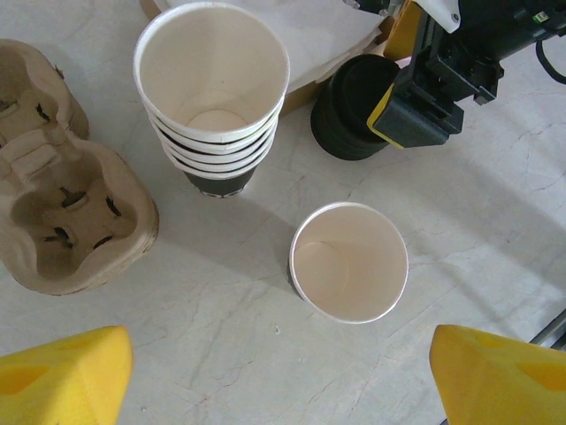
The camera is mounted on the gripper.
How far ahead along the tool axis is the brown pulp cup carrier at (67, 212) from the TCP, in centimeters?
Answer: 20.1cm along the approach axis.
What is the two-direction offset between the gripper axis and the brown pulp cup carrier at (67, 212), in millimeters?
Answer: You'd move 182mm to the left and 58mm down.
